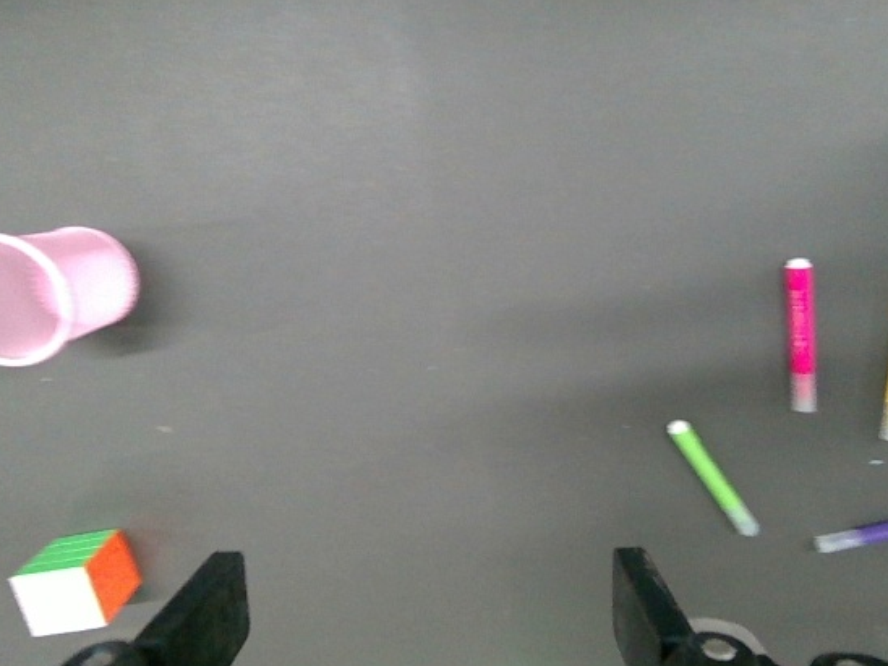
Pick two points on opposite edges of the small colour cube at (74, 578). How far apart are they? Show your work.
Real span ≈ 8.5 cm
Edges: (62, 539), (92, 630)
Apparent span = √((92 − 62)² + (630 − 539)²) = 96 px
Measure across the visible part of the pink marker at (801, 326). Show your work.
Real span ≈ 13.4 cm
Edges: (798, 258), (805, 412)
Apparent span = √((805 − 798)² + (412 − 258)²) = 154 px
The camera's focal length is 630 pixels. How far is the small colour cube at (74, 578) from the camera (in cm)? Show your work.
Distance = focal length × real span ÷ apparent span = 630 × 8.5 ÷ 96 = 55.8 cm
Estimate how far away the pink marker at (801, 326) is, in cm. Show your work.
Distance = focal length × real span ÷ apparent span = 630 × 13.4 ÷ 154 = 54.8 cm
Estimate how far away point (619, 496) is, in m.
0.561
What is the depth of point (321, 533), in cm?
56.8
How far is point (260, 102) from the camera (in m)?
0.468
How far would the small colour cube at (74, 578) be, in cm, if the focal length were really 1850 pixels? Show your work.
Distance = focal length × real span ÷ apparent span = 1850 × 8.5 ÷ 96 = 163.8 cm
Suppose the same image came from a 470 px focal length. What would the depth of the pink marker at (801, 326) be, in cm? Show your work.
Distance = focal length × real span ÷ apparent span = 470 × 13.4 ÷ 154 = 40.9 cm
